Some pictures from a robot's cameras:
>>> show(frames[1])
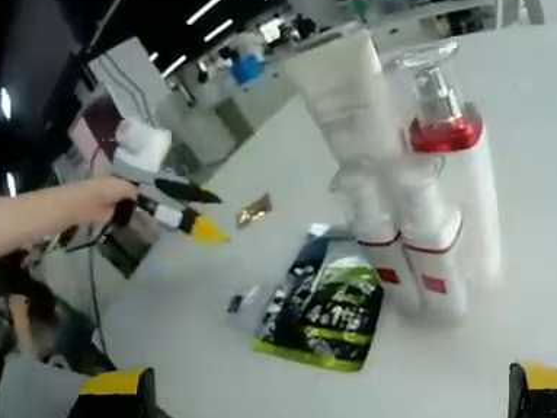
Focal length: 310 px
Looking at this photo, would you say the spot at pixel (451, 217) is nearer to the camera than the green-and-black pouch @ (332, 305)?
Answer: yes
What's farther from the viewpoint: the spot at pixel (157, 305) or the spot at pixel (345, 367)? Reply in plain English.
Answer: The spot at pixel (157, 305) is the more distant one.
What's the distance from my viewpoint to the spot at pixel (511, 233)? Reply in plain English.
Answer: I'd estimate 0.200 m.
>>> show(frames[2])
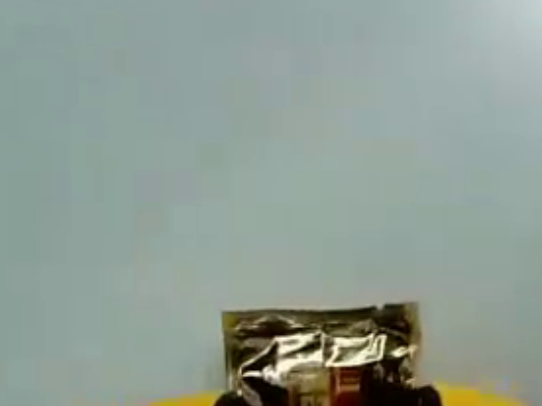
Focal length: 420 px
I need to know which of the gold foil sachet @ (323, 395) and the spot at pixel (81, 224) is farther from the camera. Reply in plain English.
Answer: The spot at pixel (81, 224) sits farther back.
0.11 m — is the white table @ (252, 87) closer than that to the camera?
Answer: no
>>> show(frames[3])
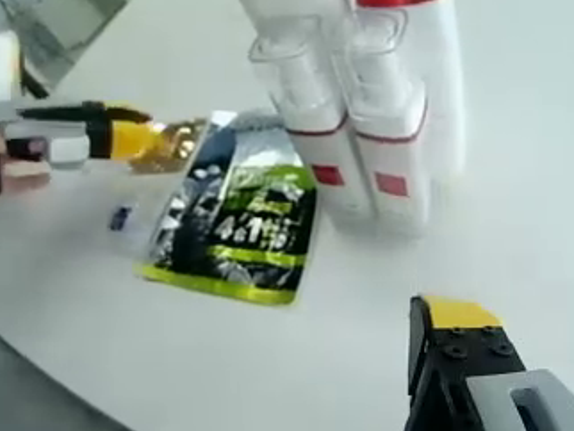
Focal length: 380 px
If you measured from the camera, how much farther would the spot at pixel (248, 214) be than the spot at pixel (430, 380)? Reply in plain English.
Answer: Roughly 0.170 m farther from the camera.
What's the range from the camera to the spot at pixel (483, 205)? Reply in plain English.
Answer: Looks like 0.195 m.
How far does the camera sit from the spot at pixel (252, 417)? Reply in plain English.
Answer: I'd estimate 0.179 m.
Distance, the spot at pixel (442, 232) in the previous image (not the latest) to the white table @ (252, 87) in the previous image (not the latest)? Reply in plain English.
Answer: Straight line: 0.096 m.
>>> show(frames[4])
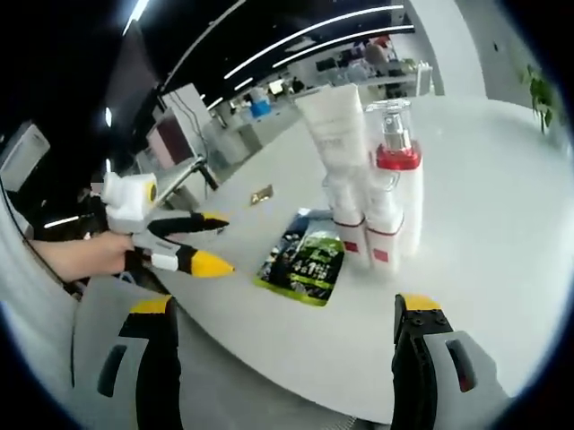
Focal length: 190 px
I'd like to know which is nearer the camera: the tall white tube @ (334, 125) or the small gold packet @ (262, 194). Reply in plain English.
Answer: The tall white tube, by the look of it.
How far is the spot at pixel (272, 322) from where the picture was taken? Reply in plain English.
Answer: I'd say 0.202 m.
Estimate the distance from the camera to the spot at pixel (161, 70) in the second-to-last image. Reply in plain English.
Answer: It's 0.437 m away.
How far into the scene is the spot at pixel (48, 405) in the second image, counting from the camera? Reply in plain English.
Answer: 0.126 m from the camera.
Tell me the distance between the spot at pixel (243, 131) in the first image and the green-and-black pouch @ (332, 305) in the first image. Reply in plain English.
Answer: 3.582 m or so.
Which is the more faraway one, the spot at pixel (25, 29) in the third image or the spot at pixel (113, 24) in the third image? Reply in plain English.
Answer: The spot at pixel (25, 29) in the third image is further.
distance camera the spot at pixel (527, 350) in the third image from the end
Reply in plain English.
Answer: I'd estimate 0.124 m.
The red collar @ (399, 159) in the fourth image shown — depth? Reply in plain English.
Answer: About 0.120 m from the camera.
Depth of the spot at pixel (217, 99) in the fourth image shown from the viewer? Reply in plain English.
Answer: 4.092 m, roughly.
